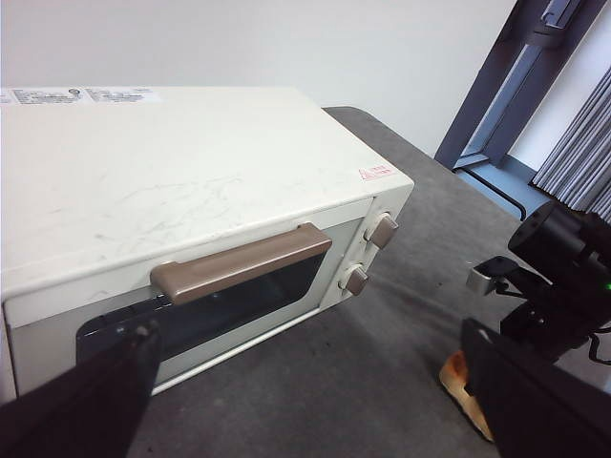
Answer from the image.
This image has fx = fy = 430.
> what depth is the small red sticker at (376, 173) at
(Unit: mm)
426
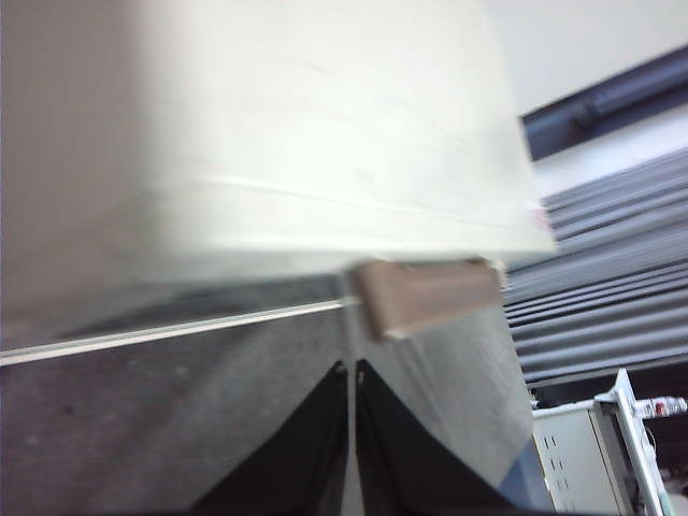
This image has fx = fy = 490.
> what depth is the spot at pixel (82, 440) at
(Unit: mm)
257
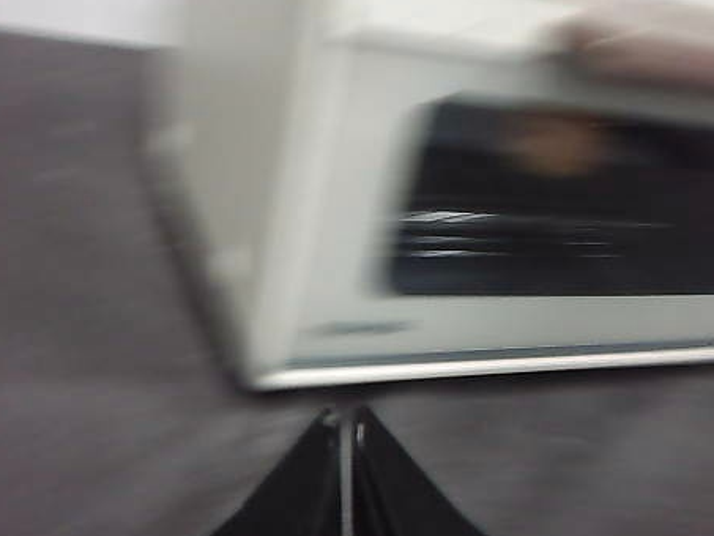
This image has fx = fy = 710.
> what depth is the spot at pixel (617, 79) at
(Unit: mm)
271
